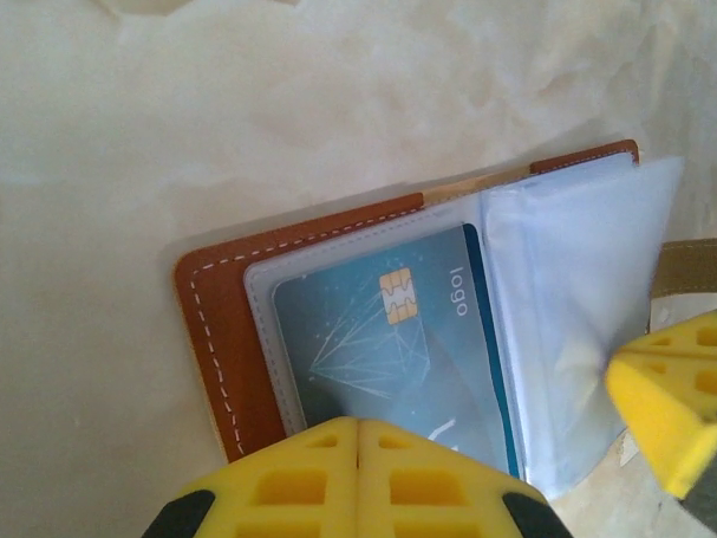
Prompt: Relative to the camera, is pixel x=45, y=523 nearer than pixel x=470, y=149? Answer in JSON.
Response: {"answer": true}

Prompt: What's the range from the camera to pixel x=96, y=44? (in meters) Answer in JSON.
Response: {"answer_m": 0.074}

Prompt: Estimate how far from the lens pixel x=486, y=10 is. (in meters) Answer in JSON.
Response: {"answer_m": 0.124}

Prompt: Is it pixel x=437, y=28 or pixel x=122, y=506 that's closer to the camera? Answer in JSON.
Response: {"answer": "pixel x=122, y=506"}

